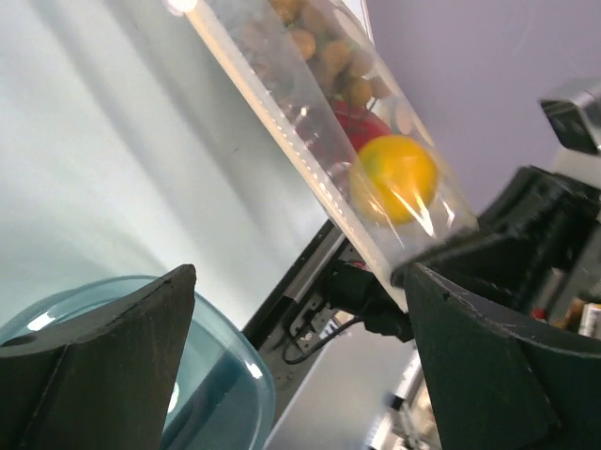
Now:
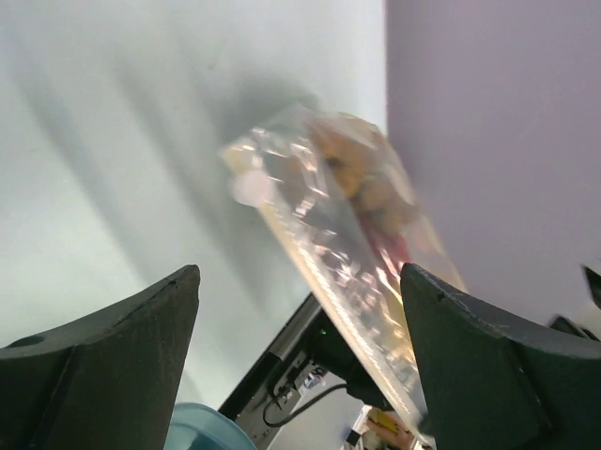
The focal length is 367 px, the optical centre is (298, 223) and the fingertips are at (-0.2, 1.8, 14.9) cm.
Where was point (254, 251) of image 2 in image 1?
[249, 171]
